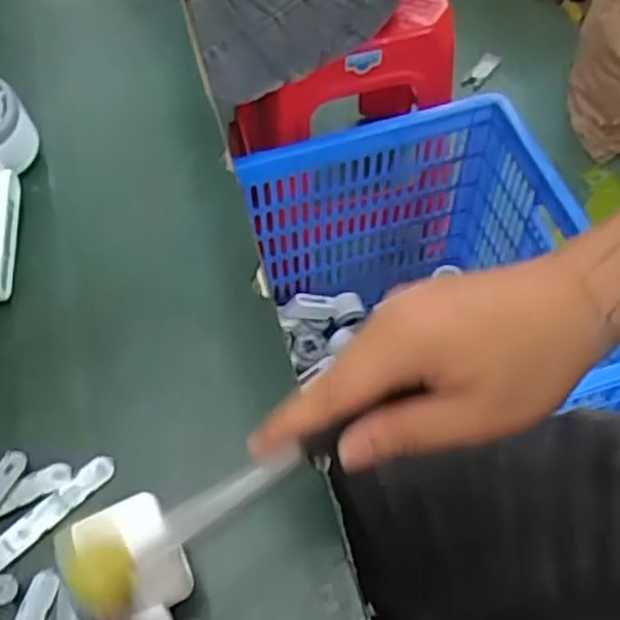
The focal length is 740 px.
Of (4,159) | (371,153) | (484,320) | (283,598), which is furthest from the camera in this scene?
(371,153)

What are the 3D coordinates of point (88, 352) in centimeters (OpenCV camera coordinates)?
(-14.9, 2.9, 49.0)

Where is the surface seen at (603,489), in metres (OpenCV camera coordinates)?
(0.190, 0.117, 0.475)

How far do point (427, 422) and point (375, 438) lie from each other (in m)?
0.024

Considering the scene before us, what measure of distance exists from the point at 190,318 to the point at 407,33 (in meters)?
0.751

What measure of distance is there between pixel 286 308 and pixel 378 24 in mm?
457

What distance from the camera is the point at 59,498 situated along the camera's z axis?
1.343 ft

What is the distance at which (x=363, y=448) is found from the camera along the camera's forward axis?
1.081 ft

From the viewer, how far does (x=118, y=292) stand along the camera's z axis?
0.525 meters

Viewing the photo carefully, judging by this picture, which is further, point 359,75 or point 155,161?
point 359,75

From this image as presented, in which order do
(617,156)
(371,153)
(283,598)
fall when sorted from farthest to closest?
(617,156), (371,153), (283,598)

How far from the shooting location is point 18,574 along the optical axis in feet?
1.267

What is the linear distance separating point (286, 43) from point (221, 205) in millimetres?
502

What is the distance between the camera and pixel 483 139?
1125 millimetres

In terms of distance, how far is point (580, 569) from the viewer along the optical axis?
18.23 inches

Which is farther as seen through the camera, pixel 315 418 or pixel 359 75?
pixel 359 75

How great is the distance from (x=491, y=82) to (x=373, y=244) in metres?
0.701

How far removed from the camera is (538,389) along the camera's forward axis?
1.059 ft

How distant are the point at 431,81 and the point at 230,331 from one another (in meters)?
0.849

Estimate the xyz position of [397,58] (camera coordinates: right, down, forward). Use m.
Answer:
(0.126, -0.365, 1.119)

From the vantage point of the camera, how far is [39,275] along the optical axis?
516mm

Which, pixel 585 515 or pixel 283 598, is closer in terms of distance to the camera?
pixel 283 598

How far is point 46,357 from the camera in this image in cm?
47.6
